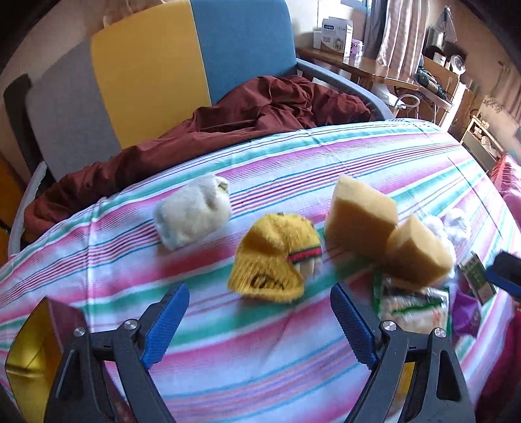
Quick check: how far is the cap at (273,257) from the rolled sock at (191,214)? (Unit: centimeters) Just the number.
7.8
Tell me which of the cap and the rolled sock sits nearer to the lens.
cap
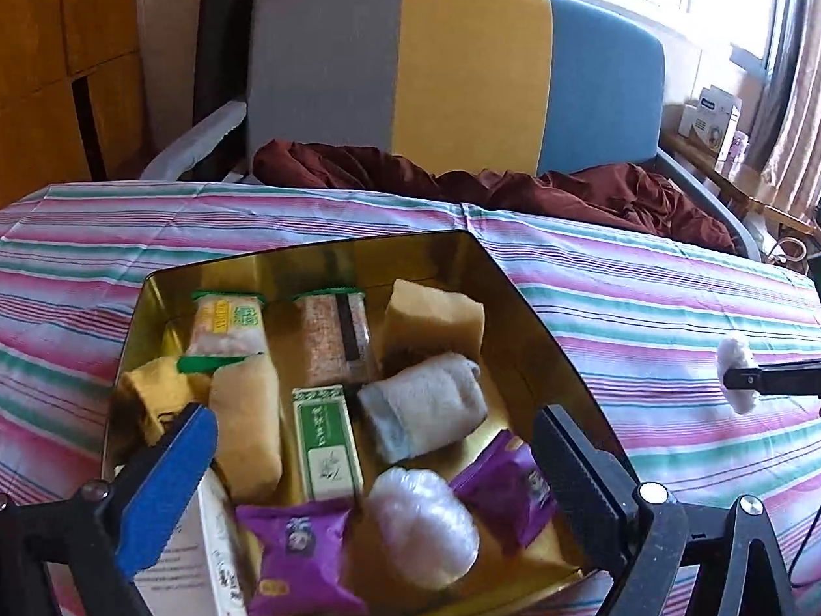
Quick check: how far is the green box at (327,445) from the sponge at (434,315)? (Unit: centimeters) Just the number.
10.4
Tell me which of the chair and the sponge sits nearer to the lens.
sponge
